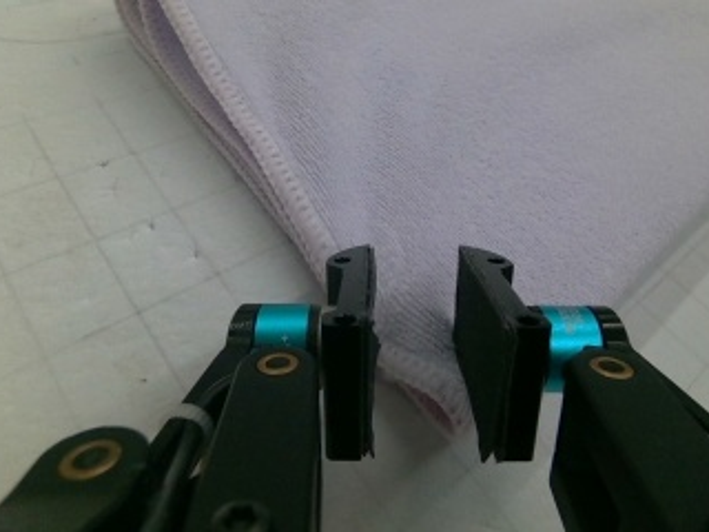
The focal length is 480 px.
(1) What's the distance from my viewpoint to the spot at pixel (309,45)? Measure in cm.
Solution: 16.7
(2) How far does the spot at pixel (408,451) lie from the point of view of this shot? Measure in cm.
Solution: 10.5
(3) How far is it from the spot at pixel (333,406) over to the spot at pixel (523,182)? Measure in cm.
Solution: 11.7
